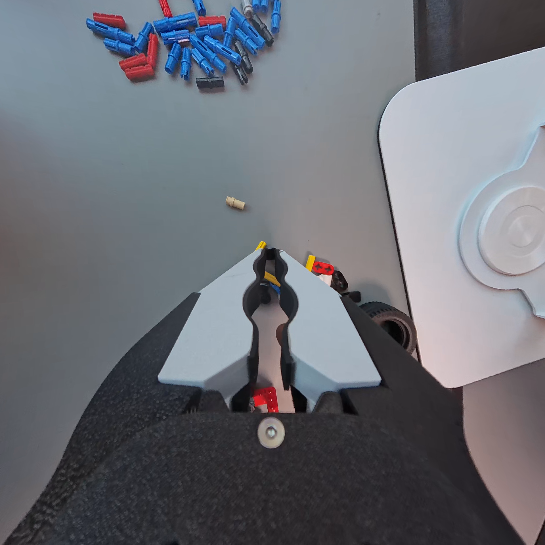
Input: Estimate depth: point 364,218. Tell me briefly.
Output: 16.2 cm.
Input: I need to know which is nearer the camera, point 57,149 or point 539,217. Tell me briefly.
Output: point 57,149
Input: What depth would a depth sensor at the camera report for point 540,533? Tell me briefly.
Output: Roughly 22.6 cm from the viewpoint.
